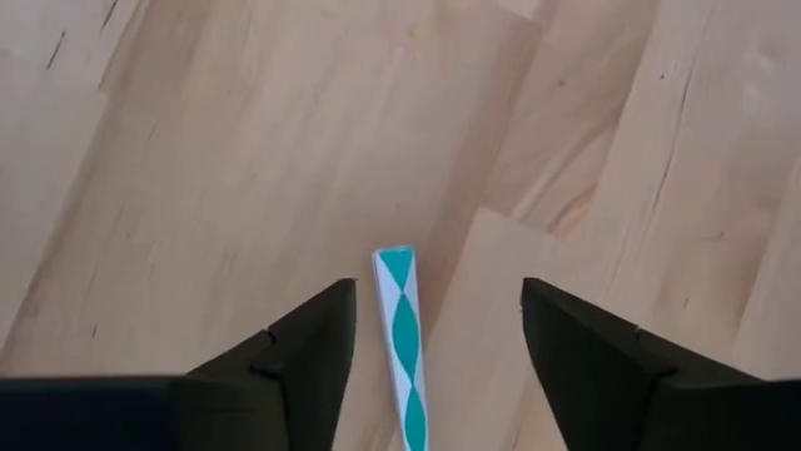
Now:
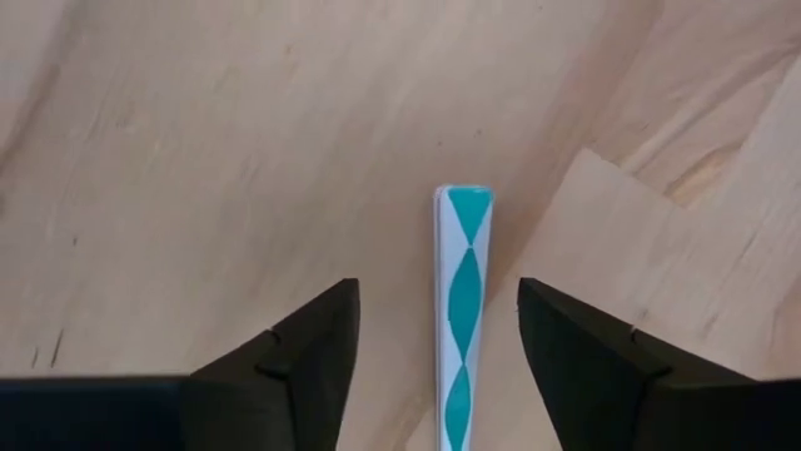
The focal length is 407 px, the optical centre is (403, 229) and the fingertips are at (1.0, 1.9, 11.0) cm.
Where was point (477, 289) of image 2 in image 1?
[414, 325]
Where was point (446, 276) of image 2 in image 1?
[387, 316]
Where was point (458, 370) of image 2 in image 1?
[410, 390]
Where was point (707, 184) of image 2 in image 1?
[577, 221]
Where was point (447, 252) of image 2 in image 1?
[386, 298]
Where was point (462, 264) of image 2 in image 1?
[398, 307]
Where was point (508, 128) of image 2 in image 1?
[420, 200]
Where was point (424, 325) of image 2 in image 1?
[377, 358]
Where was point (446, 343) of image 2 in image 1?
[397, 371]
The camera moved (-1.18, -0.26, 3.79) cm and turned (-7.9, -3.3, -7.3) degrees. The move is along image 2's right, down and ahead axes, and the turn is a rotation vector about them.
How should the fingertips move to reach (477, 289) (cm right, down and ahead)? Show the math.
In image 1: (414, 325)
Lens distortion: small
Corrected for the turn = (414, 325) rotated by (7.9, 3.3, 7.3) degrees = (428, 270)
Parallax in x = 428 - 477 = -49 px
Pixels from centre = 428 - 403 = 25 px
Depth = (focal length × move right - pixels from centre × move ahead) / parallax = (407 × (-1.18) - 25 × 3.79) / (-49) = (-480.26 - 94.75) / (-49) = -575.01 / (-49) = 11.7 cm
Right of the camera = (x - centre x) × depth / focal length = (477 - 403) × 11.7 / 407 = 2.1 cm
Down from the camera = (y - centre y) × depth / focal length = (289 - 229) × 11.7 / 407 = 1.7 cm
Offset = (right, down, depth) - fingertips = (2.1, 1.7, 11.7) - (1.0, 1.9, 11.0) = (1.1, -0.2, 0.7) cm
If I closed now, would that point be between the fingertips? maybe
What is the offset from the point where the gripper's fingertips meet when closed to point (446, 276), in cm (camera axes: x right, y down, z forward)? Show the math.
In image 1: (387, 316)
Lens distortion: small
Corrected for the turn = (387, 316) rotated by (7.9, 3.3, 7.3) degrees = (403, 258)
Parallax in x = 403 - 446 = -43 px
Pixels from centre = 403 - 403 = 0 px
Depth = (focal length × move right - pixels from centre × move ahead) / parallax = (407 × (-1.18) - 0 × 3.79) / (-43) = (-480.26 - 0) / (-43) = -480.26 / (-43) = 11.2 cm
Right of the camera = (x - centre x) × depth / focal length = (446 - 403) × 11.2 / 407 = 1.2 cm
Down from the camera = (y - centre y) × depth / focal length = (276 - 229) × 11.2 / 407 = 1.3 cm
Offset = (right, down, depth) - fingertips = (1.2, 1.3, 11.2) - (1.0, 1.9, 11.0) = (0.2, -0.6, 0.2) cm
If I closed now, would that point be between the fingertips? yes
